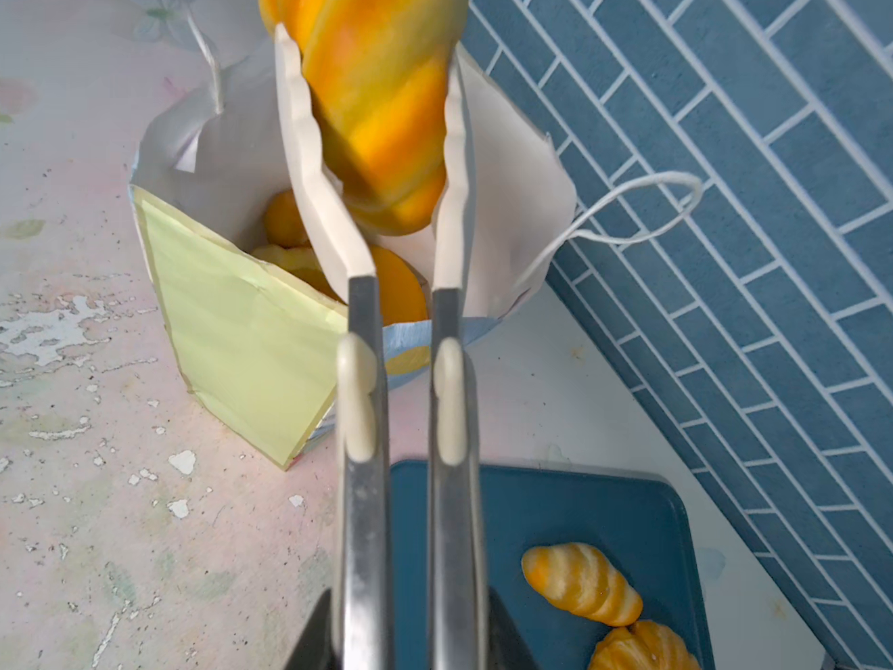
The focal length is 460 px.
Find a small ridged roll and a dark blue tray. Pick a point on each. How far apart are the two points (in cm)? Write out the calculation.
Small ridged roll: at (569, 572), depth ~ 43.2 cm
Dark blue tray: at (623, 515), depth ~ 52.3 cm
Difference across the image ~ 9.7 cm
Depth difference = 52.3 - 43.2 = 9.1 cm
Straight-line distance = sqrt(difference across the image**2 + depth difference**2) = sqrt(9.7**2 + 9.1**2) = 13.3 cm
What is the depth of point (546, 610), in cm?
44.9
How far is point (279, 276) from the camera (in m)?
0.182
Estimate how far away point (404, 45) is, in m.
0.123
